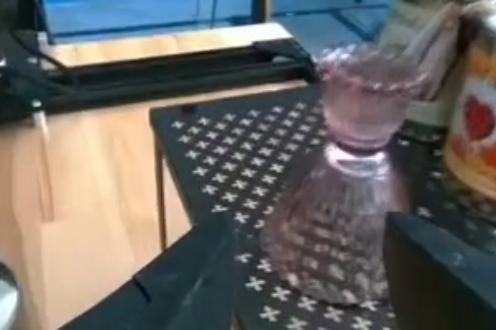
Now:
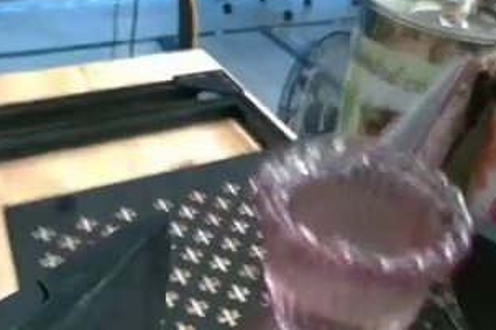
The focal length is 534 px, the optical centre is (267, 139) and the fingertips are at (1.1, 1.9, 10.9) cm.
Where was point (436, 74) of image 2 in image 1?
[432, 17]
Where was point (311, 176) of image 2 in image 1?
[348, 59]
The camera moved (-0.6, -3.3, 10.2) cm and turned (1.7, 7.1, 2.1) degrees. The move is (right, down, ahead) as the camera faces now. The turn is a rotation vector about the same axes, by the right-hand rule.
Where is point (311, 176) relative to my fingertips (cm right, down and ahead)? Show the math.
In image 1: (348, 59)
Lens distortion: small
Without the rotation = (348, 59) rotated by (-1.7, -7.1, -2.1) degrees = (278, 74)
Disparity in y = 74 - 176 = -102 px
Pixels from centre = 74 - 139 = -65 px
Depth = (focal length * move down - pixels from centre * move ahead) / disparity = (534 * (-3.3) - (-65) * 10.2) / (-102) = (-1762.2 - (-663)) / (-102) = -1099.2 / (-102) = 10.8 cm
Right of the camera = (x - centre x) * depth / focal length = (311 - 267) * 10.8 / 534 = 0.9 cm
Down from the camera = (y - centre y) * depth / focal length = (176 - 139) * 10.8 / 534 = 0.7 cm
From the fingertips = (right, down, depth) - fingertips = (0.9, 0.7, 10.8) - (1.1, 1.9, 10.9) = (-0.2, -1.2, -0.1) cm
Is that point where the fingertips would close? maybe
